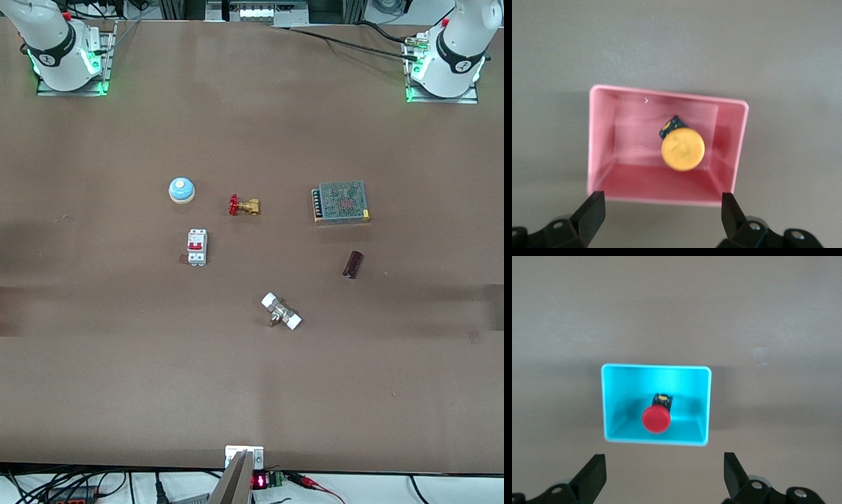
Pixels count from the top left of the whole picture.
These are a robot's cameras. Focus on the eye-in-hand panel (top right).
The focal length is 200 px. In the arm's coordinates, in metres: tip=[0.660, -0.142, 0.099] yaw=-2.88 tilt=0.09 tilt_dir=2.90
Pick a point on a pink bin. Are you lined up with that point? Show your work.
Pink bin: pixel (605, 171)
Where the gripper would land: (663, 158)
Gap right in the image ≈ -0.066 m
Gap up in the image ≈ -0.002 m
Image right, in the arm's axes = (cos(yaw), sin(yaw)) = (cos(-2.88), sin(-2.88)) = (-0.966, -0.259)
Image up, in the arm's axes = (-sin(yaw), cos(yaw)) = (0.259, -0.966)
Move = gap right × image right + gap up × image up = -0.066 × (-0.966, -0.259) + (-0.002) × (0.259, -0.966) = (0.063, 0.019) m
Goal = tip + move = (0.660, -0.142) + (0.063, 0.019) = (0.723, -0.123) m
Distance to move = √(0.063² + 0.019²) = 0.066 m
Lined up (within 0.02 m)? 0.066 ≥ 0.02, so no
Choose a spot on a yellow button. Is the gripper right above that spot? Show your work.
Yellow button: pixel (683, 149)
Where the gripper would land: (663, 158)
Gap right in the image ≈ 0.017 m
Gap up in the image ≈ 0.036 m
Image right, in the arm's axes = (cos(yaw), sin(yaw)) = (cos(-2.88), sin(-2.88)) = (-0.966, -0.259)
Image up, in the arm's axes = (-sin(yaw), cos(yaw)) = (0.259, -0.966)
Move = gap right × image right + gap up × image up = 0.017 × (-0.966, -0.259) + 0.036 × (0.259, -0.966) = (-0.007, -0.039) m
Goal = tip + move = (0.660, -0.142) + (-0.007, -0.039) = (0.653, -0.181) m
Distance to move = √((-0.007)² + (-0.039)²) = 0.040 m
Lined up (within 0.02 m)? 0.040 ≥ 0.02, so no
